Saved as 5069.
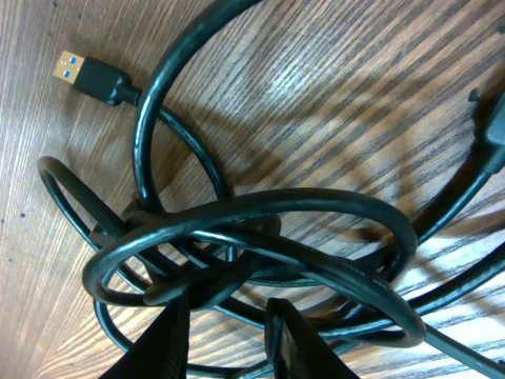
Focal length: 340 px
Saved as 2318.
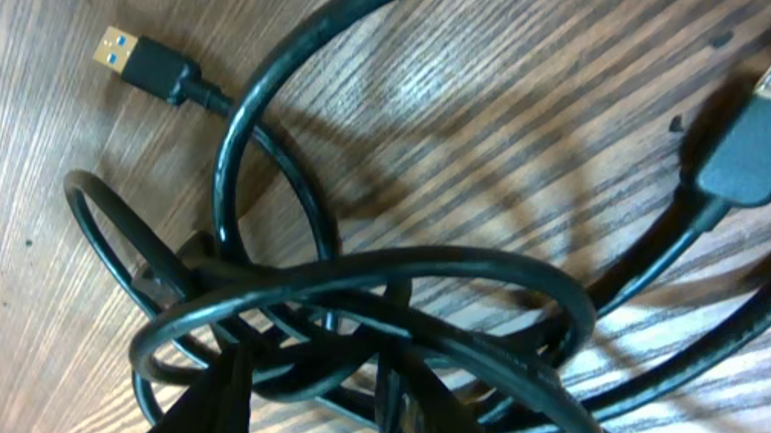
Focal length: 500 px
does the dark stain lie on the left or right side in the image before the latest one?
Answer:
right
